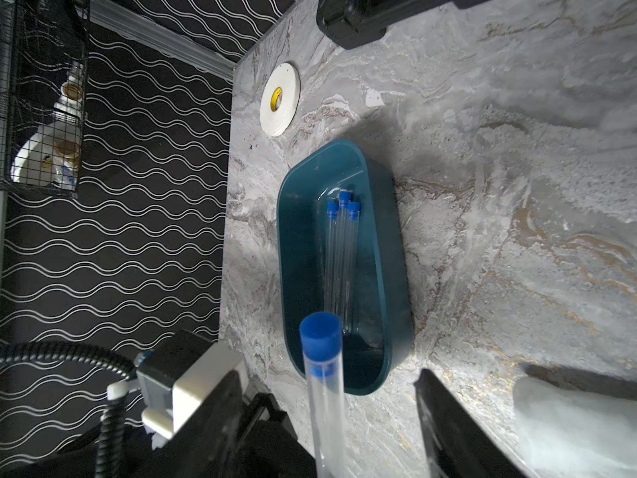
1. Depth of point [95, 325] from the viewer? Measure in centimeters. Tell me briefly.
From the lens, point [95, 325] is about 60.2 cm away.
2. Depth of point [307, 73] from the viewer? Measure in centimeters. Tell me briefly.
From the lens, point [307, 73] is about 44.9 cm away.
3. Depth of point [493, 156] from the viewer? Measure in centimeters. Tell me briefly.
From the lens, point [493, 156] is about 22.7 cm away.
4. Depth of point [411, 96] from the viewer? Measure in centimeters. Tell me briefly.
From the lens, point [411, 96] is about 29.3 cm away.
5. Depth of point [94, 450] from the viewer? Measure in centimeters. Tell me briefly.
From the lens, point [94, 450] is about 18.1 cm away.
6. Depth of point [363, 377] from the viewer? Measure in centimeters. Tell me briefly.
From the lens, point [363, 377] is about 27.6 cm away.
